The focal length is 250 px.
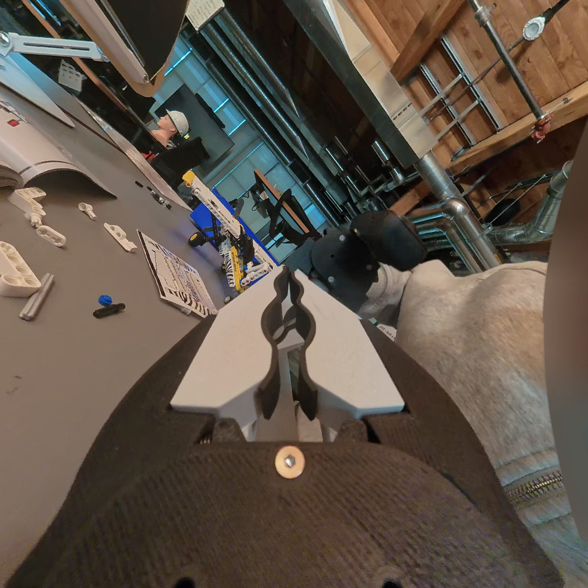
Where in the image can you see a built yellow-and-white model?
(229,235)

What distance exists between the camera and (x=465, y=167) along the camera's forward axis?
278.2 cm

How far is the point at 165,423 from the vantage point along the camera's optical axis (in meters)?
0.060

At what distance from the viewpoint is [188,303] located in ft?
0.864

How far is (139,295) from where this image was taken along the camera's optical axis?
211 mm

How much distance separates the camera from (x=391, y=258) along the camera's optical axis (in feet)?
0.569

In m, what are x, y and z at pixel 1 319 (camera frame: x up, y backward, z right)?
(-0.011, -0.108, -0.128)

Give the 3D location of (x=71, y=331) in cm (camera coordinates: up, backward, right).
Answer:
(-2.0, -13.2, -11.9)

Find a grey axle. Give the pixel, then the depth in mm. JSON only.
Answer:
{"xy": [36, 295], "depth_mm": 125}

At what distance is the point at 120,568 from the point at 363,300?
0.236 m

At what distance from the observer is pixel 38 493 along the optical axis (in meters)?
0.080

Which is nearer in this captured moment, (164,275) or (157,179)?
(164,275)

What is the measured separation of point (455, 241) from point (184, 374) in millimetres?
3359

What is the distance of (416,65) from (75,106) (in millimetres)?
3628

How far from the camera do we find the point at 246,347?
0.082 meters

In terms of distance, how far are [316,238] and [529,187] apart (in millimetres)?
2431

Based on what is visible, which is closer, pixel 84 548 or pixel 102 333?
pixel 84 548

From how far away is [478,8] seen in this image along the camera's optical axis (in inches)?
63.52

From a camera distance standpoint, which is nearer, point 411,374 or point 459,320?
point 411,374
